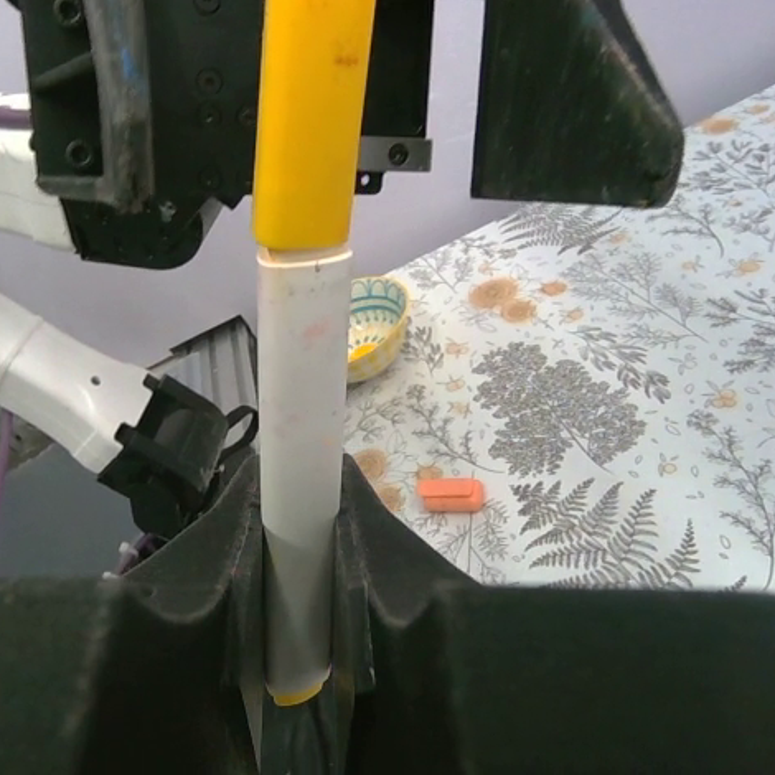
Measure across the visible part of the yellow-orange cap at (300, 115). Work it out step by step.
True size ≈ 1.2 cm
Endpoints: (259, 113), (361, 120)
Size in pixels = √((361 − 259)² + (120 − 113)²) = 102 px
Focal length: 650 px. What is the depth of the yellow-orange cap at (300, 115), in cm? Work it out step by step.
Distance = focal length × true size / size in pixels = 650 × 1.2 / 102 = 7.6 cm
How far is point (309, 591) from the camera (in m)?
0.104
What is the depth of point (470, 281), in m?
0.641
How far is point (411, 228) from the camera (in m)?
0.731
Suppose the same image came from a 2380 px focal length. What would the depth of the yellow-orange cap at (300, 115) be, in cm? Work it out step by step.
Distance = focal length × true size / size in pixels = 2380 × 1.2 / 102 = 28.0 cm
